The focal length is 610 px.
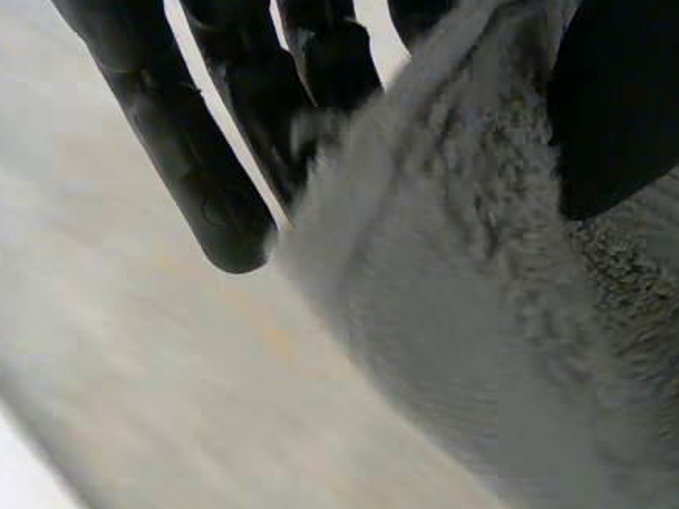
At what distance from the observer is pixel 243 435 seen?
1.774 ft

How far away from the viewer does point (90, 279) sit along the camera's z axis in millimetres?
614

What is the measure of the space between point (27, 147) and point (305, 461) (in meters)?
0.441

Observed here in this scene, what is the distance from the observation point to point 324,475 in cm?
51.6

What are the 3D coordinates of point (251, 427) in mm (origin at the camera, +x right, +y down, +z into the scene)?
(-76, 152, 541)

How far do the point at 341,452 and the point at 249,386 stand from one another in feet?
0.332

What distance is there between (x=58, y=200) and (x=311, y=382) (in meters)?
0.328

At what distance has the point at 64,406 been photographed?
58.6 centimetres

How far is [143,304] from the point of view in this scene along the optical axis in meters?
0.594

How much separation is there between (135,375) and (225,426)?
101mm

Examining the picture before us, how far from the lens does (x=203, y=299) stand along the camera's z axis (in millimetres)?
582

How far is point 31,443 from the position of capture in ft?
1.914

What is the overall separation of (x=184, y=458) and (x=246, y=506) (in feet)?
0.232

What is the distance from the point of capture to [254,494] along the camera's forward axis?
526mm

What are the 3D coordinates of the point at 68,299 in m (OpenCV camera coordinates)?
(-0.260, 0.044, 0.614)

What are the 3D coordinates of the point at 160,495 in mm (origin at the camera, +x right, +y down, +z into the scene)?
(-156, 211, 545)

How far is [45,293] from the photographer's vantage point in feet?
2.039

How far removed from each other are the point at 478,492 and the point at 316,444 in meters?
0.142
